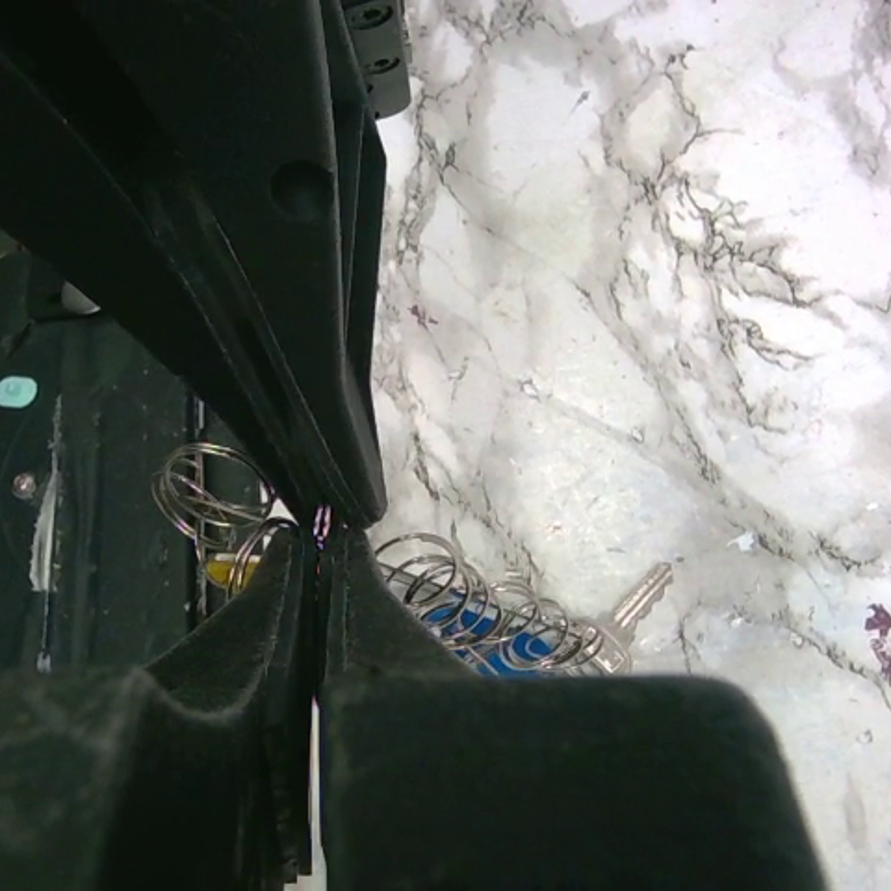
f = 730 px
How far is the small key at (619,626) beyond where the jaws currently end, along the gripper axis?
Answer:
1.3 inches.
Where does the small key at (619,626) sit laterally compared with the fingertips?
Answer:
3.8 inches right.
